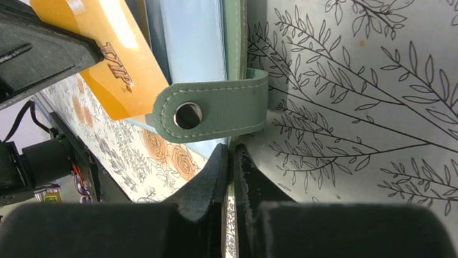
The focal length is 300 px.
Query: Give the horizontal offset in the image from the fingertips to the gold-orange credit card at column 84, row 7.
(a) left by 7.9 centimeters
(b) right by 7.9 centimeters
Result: a
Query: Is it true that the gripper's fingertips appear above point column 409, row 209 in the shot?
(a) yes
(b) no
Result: a
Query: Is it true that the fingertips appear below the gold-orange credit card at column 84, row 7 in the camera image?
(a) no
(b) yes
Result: b
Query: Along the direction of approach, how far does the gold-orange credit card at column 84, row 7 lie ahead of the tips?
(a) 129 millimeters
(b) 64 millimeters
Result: b
